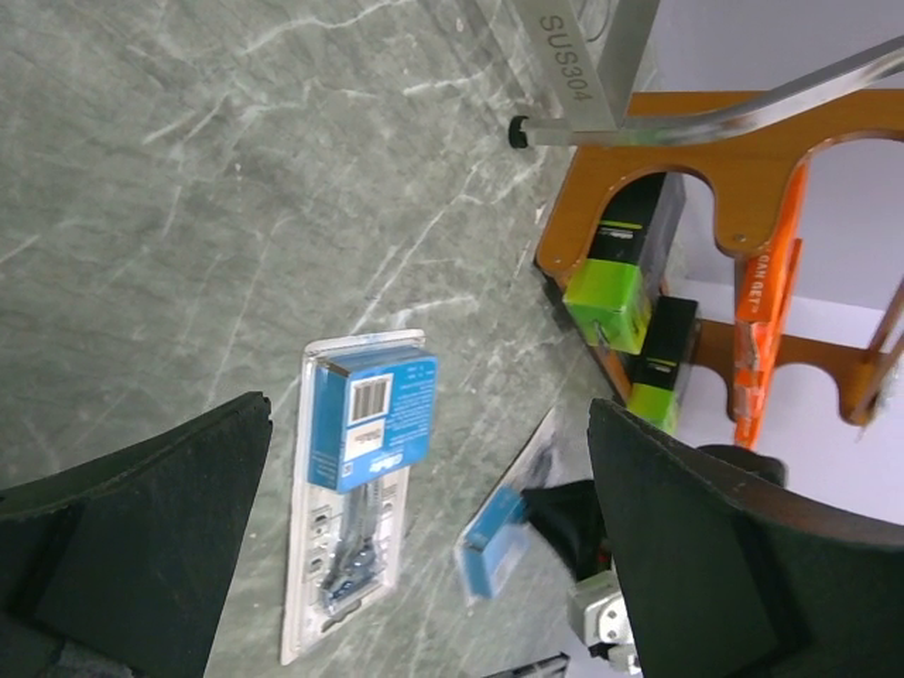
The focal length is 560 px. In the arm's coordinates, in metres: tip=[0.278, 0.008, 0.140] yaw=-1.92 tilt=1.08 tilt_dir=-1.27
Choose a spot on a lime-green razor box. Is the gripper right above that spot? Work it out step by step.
Lime-green razor box: pixel (613, 290)
Where the gripper would land: (162, 325)
Offset right in the picture ~ 0.347 m
Offset up in the picture ~ -0.040 m (as if seen from straight overhead; perspective puts the point's pixel above the landing spot)
Picture right, in the arm's axes = (cos(yaw), sin(yaw)) = (cos(-1.92), sin(-1.92)) = (-0.342, -0.940)
Picture up, in the arm's axes = (-sin(yaw), cos(yaw)) = (0.940, -0.342)
Move = offset right * picture right + offset up * picture up = 0.347 * (-0.342, -0.940) + (-0.040) * (0.940, -0.342) = (-0.156, -0.312) m
Target = tip + move = (0.278, 0.008) + (-0.156, -0.312) = (0.122, -0.304) m
Length of the move = sqrt((-0.156)**2 + (-0.312)**2) = 0.349 m
Lined up (within 0.02 m)? 0.349 >= 0.02, so no
